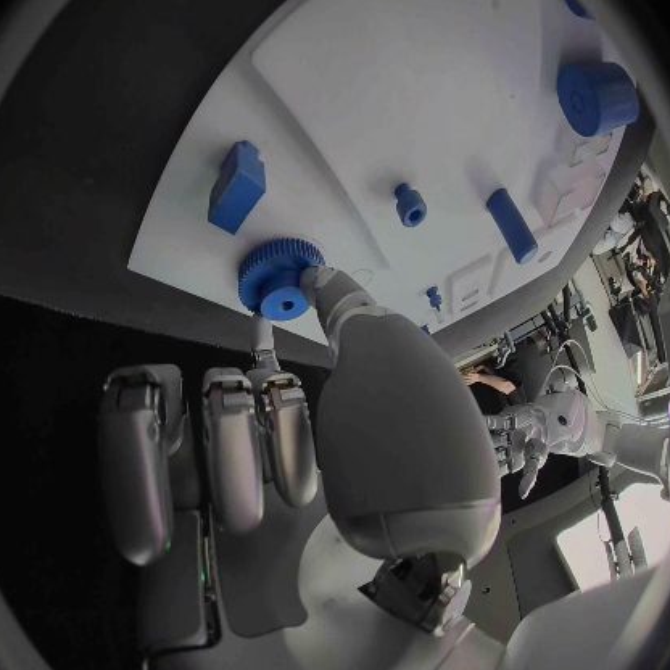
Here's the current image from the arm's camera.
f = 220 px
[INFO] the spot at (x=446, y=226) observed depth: 0.12 metres
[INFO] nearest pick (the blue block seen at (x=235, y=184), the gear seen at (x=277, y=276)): The blue block
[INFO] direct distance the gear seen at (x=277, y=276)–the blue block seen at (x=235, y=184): 0.06 metres
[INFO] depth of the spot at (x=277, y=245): 0.11 metres
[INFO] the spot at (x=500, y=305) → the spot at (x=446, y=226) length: 0.35 metres
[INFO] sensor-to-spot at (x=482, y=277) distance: 0.21 metres
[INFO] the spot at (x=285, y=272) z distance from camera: 0.12 metres
